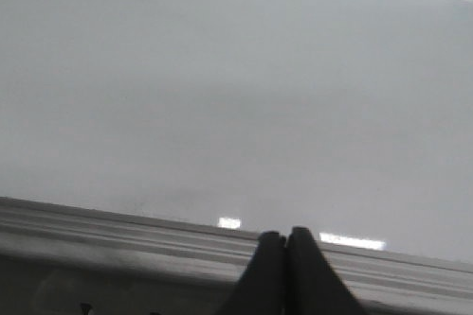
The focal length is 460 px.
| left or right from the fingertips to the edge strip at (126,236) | left |
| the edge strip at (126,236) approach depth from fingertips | 44 millimeters |
